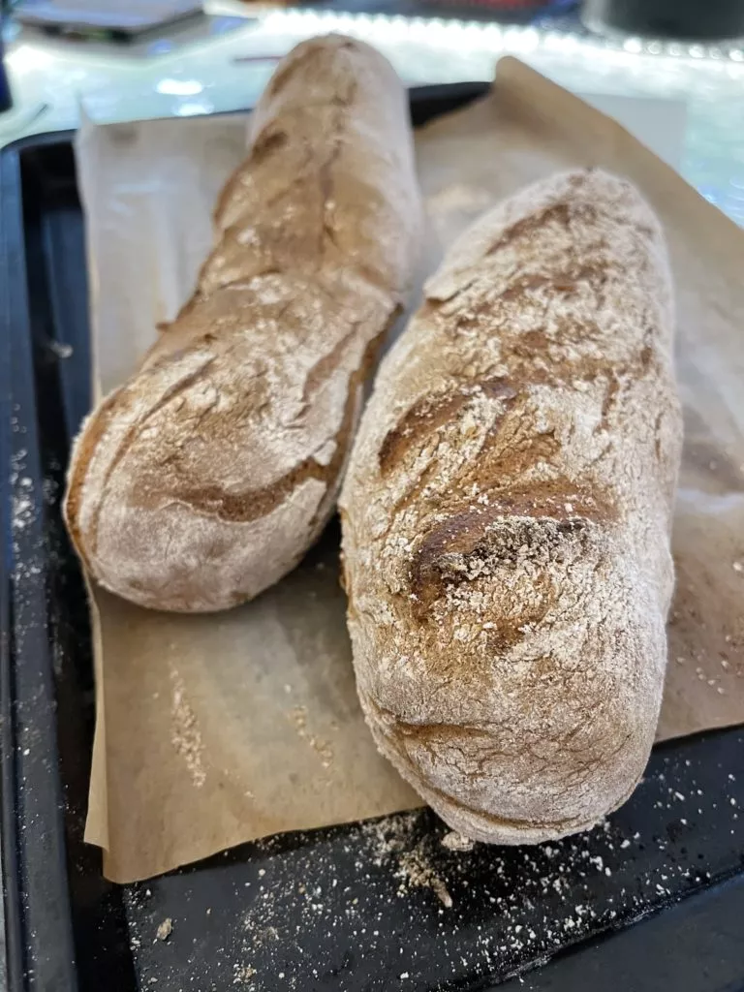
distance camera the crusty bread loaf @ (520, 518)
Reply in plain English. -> It's 34.3 cm away.
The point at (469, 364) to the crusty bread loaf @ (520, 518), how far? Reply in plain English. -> 7.8 cm
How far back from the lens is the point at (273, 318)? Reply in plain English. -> Somewhere near 43.3 cm.
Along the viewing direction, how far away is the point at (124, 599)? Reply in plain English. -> It's 41.5 cm away.
